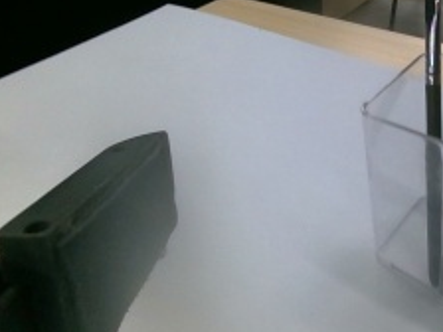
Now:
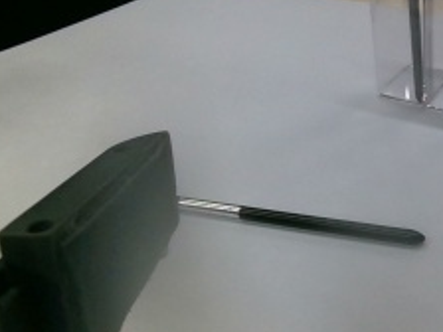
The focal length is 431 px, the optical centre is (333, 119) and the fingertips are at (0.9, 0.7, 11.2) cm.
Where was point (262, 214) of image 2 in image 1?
out of view
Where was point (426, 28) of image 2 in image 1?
out of view
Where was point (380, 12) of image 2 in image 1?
[381, 172]
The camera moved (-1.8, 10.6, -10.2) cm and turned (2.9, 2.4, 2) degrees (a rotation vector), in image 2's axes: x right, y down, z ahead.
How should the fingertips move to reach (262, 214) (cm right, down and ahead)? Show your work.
In image 1: out of view, so can't triangulate
Depth by eye: about 23.8 cm
Right of the camera = (x - centre x) * depth / focal length = (262 - 333) * 23.8 / 431 = -3.9 cm
Down from the camera = (y - centre y) * depth / focal length = (214 - 119) * 23.8 / 431 = 5.2 cm
From the fingertips = (right, down, depth) - fingertips = (-3.9, 5.2, 23.8) - (0.9, 0.7, 11.2) = (-4.8, 4.5, 12.6) cm
Between the fingers? no
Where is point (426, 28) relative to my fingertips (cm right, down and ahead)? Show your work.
In image 1: out of view, so can't triangulate
Depth by eye: about 27.9 cm
Right of the camera = (x - centre x) * depth / focal length = (426 - 333) * 27.9 / 431 = 6.0 cm
Down from the camera = (y - centre y) * depth / focal length = (28 - 119) * 27.9 / 431 = -5.9 cm
From the fingertips = (right, down, depth) - fingertips = (6.0, -5.9, 27.9) - (0.9, 0.7, 11.2) = (5.1, -6.6, 16.7) cm
Between the fingers? no
